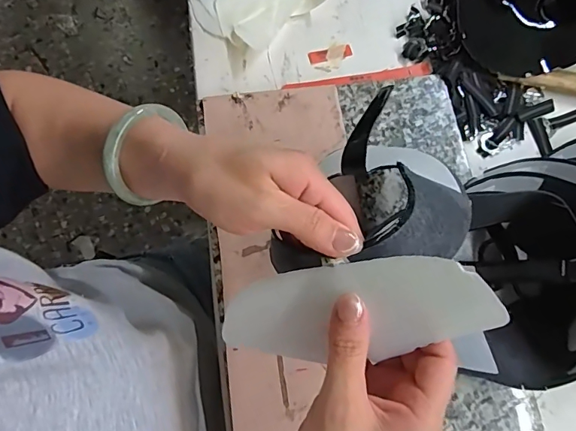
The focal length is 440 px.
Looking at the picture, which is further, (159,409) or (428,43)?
(428,43)

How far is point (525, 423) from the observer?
402 mm

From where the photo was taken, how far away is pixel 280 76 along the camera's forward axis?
1.715 feet

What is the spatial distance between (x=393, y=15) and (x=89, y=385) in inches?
20.32

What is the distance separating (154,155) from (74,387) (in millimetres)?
133

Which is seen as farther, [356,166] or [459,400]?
[459,400]

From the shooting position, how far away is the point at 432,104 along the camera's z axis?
1.605 ft

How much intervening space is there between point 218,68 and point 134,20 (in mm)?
1019

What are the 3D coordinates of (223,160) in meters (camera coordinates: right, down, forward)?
(-0.035, -0.030, 0.241)

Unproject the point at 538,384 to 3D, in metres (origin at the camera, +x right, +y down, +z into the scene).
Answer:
(0.214, 0.145, 0.379)

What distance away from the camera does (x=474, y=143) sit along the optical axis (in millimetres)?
503

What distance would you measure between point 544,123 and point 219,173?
1.467 feet

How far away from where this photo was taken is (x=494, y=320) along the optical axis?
22.7 centimetres

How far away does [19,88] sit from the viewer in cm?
32.1

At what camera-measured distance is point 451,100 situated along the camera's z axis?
0.493 m

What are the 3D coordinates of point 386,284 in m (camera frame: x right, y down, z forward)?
(0.055, 0.038, 0.247)

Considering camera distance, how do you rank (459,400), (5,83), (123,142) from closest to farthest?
1. (123,142)
2. (5,83)
3. (459,400)

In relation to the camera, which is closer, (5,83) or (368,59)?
(5,83)

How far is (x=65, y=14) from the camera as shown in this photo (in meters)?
1.366

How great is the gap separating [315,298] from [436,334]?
0.231 ft

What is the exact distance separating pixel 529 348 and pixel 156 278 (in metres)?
0.400

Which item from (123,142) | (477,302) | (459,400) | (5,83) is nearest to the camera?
(477,302)

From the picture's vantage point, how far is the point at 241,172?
238mm
